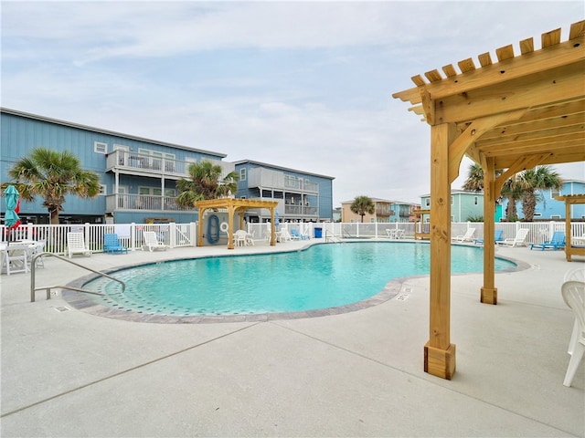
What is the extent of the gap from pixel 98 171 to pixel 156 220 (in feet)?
15.5

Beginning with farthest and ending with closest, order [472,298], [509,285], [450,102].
1. [509,285]
2. [472,298]
3. [450,102]

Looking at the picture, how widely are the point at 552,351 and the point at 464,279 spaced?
13.0 feet

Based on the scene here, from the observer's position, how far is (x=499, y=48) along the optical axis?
86.4 inches

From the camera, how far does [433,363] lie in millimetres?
2459

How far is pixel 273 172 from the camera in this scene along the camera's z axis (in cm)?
2605

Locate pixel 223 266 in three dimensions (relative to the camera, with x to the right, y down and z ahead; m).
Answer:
(-2.53, 1.76, 10.19)

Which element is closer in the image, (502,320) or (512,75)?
(512,75)

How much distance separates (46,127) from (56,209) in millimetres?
7944

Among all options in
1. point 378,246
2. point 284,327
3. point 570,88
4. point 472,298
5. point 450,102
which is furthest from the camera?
point 378,246

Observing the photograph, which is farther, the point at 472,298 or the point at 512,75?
the point at 472,298

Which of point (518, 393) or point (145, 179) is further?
point (145, 179)

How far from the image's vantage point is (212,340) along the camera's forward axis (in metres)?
3.19

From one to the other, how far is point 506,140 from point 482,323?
2.58 meters

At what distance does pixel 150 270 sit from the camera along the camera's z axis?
909 cm

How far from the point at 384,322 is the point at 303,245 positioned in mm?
12855

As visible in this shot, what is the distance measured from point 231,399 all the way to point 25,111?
67.9ft

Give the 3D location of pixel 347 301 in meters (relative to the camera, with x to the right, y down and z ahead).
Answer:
(1.20, 1.79, 6.03)

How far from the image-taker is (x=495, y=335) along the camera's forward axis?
3340 millimetres

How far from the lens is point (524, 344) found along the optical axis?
3.08 metres

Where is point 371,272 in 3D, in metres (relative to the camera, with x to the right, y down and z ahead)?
(2.63, 1.78, 9.25)

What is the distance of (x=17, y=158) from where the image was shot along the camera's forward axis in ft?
50.1

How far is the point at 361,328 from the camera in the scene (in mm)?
3582
